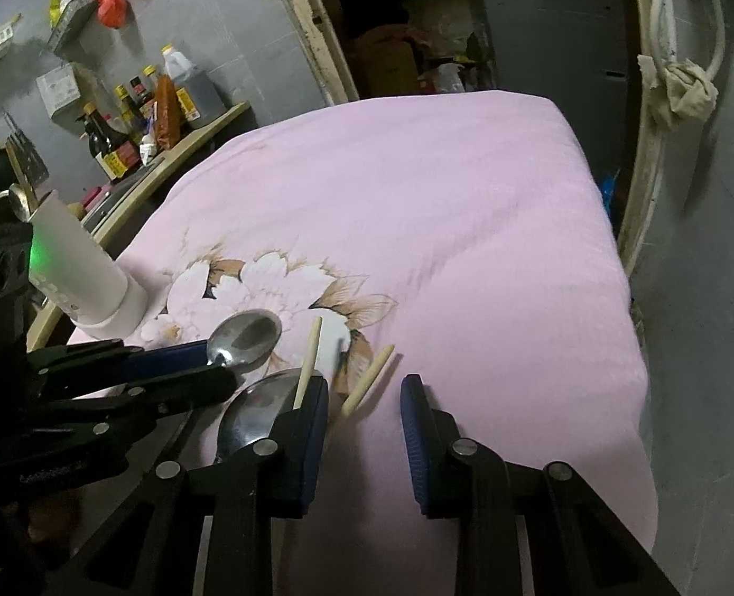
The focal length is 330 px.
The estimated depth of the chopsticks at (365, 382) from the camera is 131 millimetres.
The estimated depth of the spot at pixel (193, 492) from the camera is 60 millimetres.
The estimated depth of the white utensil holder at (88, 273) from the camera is 180 millimetres.
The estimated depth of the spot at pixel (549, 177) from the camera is 182 millimetres.
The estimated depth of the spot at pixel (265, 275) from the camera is 195 millimetres.
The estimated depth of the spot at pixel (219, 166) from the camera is 337 millimetres.
